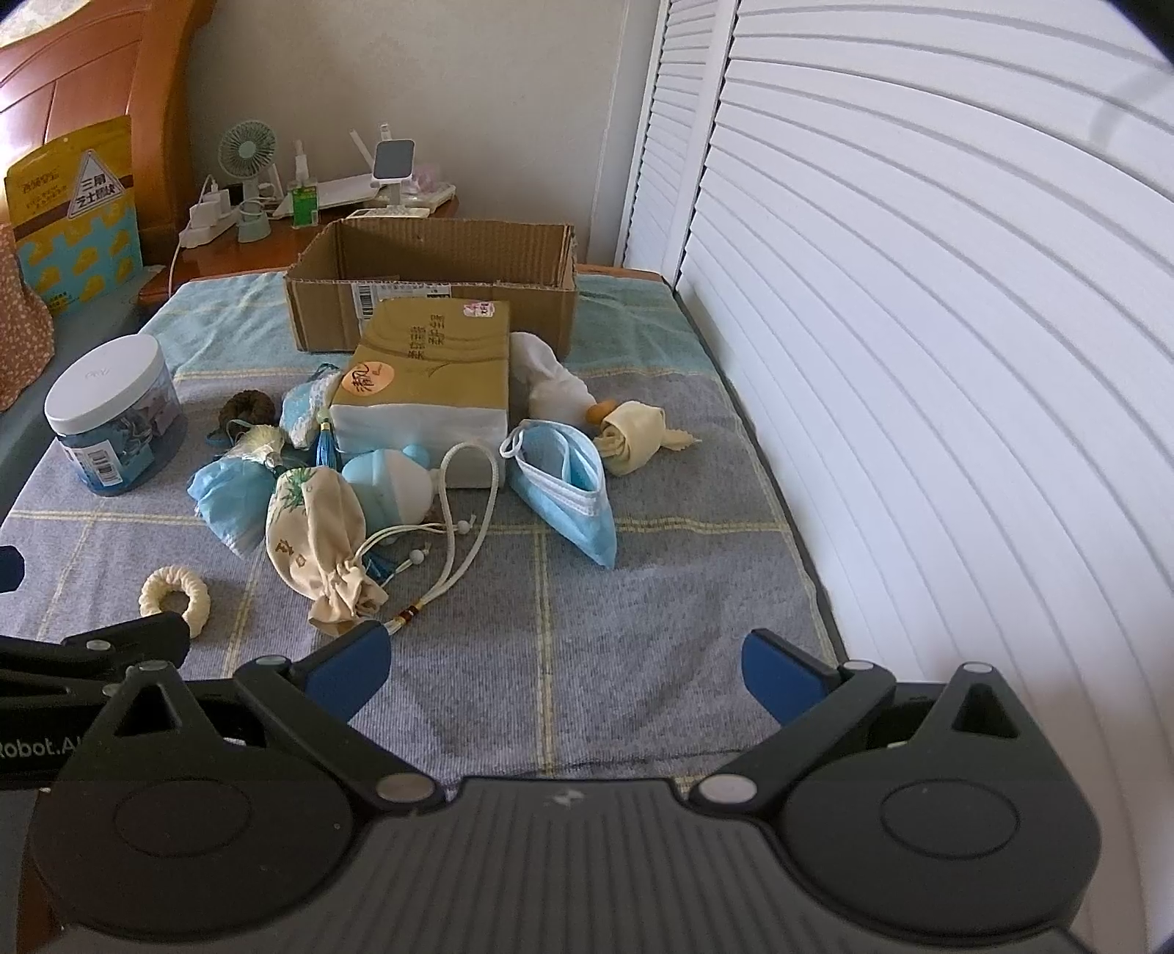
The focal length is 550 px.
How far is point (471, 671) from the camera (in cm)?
23.5
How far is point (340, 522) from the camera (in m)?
0.230
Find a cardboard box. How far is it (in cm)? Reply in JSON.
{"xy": [360, 263], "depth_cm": 46.5}
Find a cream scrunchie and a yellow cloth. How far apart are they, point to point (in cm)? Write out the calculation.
Cream scrunchie: at (165, 581), depth ~ 23.1 cm
Yellow cloth: at (633, 432), depth ~ 31.0 cm
Offset in the image plane ~ 26.4 cm
Depth offset = 31.0 - 23.1 = 7.9 cm
Total distance = sqrt(offset in the image plane**2 + depth offset**2) = sqrt(26.4**2 + 7.9**2) = 27.6 cm
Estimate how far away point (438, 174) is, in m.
0.887
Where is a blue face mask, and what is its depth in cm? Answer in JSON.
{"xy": [572, 492], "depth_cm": 24.9}
